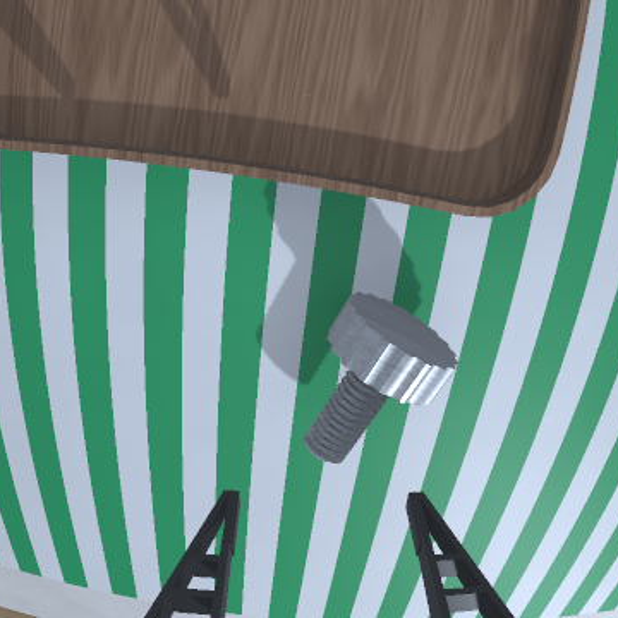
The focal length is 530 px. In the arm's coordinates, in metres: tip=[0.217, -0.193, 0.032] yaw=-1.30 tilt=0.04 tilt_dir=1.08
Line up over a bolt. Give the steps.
Bolt: pixel (380, 361)
Where the gripper would land: (321, 361)
Offset right in the image ≈ 0.018 m
Offset up in the image ≈ 0.025 m
Image right, in the arm's axes = (cos(yaw), sin(yaw)) = (cos(-1.30), sin(-1.30)) = (0.267, -0.964)
Image up, in the arm's axes = (-sin(yaw), cos(yaw)) = (0.964, 0.267)
Move = offset right · image right + offset up · image up = 0.018 · (0.267, -0.964) + 0.025 · (0.964, 0.267) = (0.029, -0.011) m
Target = tip + move = (0.217, -0.193) + (0.029, -0.011) = (0.246, -0.204) m
Length of the move = √(0.029² + (-0.011)²) = 0.031 m
Lined up already (within 0.02 m)? 0.031 ≥ 0.02, so no
